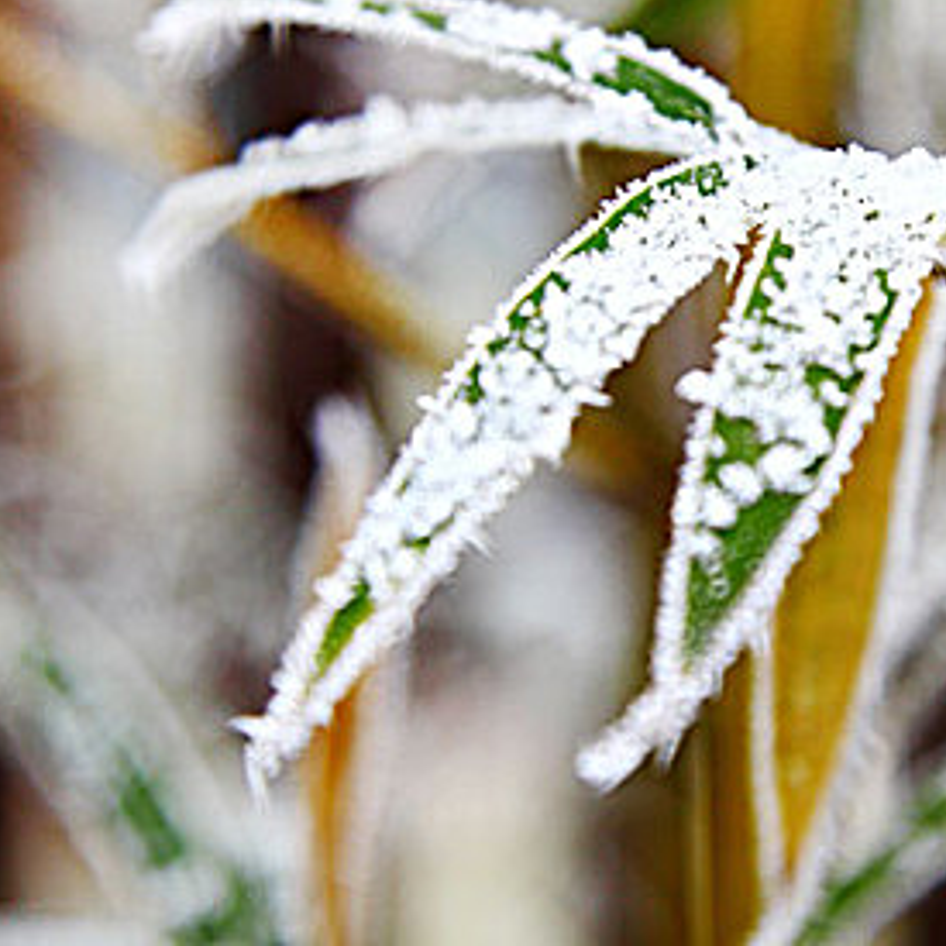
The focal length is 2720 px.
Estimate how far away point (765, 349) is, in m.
0.28
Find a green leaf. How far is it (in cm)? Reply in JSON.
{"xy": [500, 424], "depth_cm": 27.8}
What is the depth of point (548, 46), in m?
0.32
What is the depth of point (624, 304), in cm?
28.1
